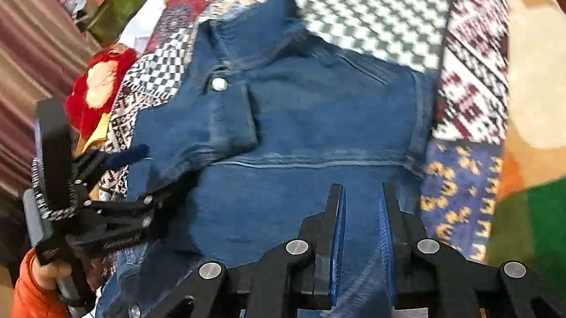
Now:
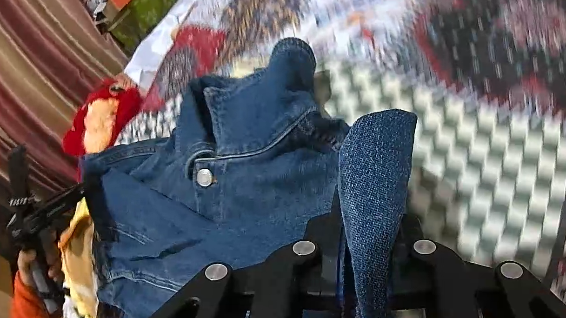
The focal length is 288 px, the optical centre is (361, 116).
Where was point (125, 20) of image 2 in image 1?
[103, 15]
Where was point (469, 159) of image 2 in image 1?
[382, 2]
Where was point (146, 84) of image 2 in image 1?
[140, 46]
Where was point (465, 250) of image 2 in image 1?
[384, 41]
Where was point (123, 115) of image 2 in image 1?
[123, 70]
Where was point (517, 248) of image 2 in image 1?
[418, 35]
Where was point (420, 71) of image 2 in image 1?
out of view
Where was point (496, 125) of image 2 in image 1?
out of view
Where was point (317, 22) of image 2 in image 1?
out of view
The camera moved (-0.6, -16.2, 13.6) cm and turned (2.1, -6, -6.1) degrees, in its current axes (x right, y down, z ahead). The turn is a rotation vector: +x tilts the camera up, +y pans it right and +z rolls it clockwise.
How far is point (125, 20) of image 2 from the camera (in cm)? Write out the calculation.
In image 1: (103, 15)
Lens distortion: too large to triangulate
Depth ≈ 107.9 cm
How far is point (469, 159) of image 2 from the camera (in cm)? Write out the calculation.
In image 1: (382, 2)
Lens distortion: too large to triangulate
Depth ≈ 21.2 cm
